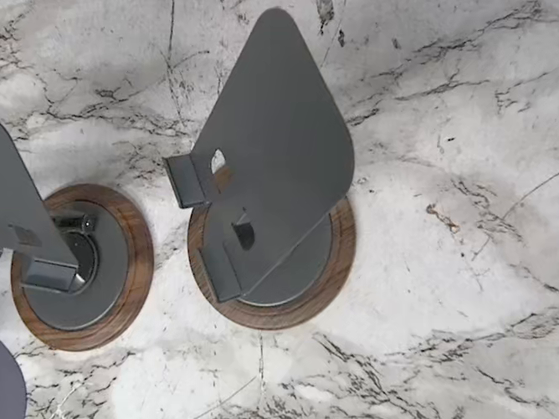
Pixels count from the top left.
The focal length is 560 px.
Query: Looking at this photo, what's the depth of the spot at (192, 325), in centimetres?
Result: around 31.6 cm
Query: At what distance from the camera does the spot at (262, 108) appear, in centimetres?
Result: around 20.8 cm
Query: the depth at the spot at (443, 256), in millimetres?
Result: around 295 mm
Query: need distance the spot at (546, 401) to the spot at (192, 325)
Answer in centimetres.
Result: around 18.2 cm
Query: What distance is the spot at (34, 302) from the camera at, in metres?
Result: around 0.328 m
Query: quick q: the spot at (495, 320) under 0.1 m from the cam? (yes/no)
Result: no
